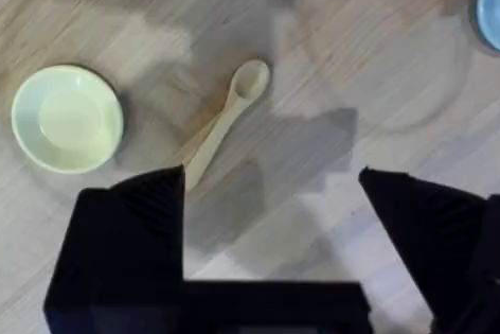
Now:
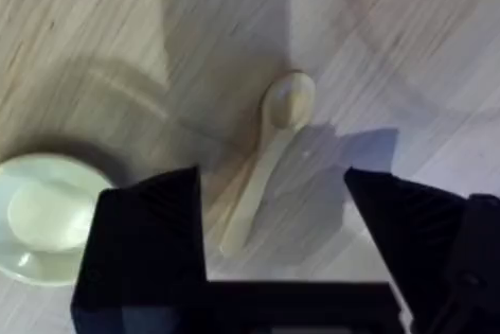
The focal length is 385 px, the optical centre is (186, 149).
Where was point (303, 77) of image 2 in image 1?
[263, 66]
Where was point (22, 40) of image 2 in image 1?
out of view
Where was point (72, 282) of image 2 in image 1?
[68, 172]
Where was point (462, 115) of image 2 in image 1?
[370, 125]
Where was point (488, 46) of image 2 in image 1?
[392, 78]
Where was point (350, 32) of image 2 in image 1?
[299, 43]
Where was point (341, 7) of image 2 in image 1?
[295, 25]
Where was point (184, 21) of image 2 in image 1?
[193, 7]
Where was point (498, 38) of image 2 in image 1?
[399, 75]
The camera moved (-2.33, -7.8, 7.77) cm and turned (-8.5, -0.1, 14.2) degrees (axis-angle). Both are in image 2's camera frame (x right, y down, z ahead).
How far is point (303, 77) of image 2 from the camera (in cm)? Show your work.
In image 1: (263, 66)
Lens distortion: small
Without the rotation = (263, 66) rotated by (8.5, 0.1, -14.2) degrees = (236, -13)
Shift in y = -13 - 77 = -90 px
Pixels from centre = -13 - 149 = -162 px
Depth = (focal length * move down - pixels from centre * move ahead) / shift = (385 * (-7.8) - (-162) * 7.77) / (-90) = (-3003 - (-1258.74)) / (-90) = -1744.26 / (-90) = 19.4 cm
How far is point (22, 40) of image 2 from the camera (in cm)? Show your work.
In image 1: out of view, so can't triangulate
Depth: about 17.2 cm
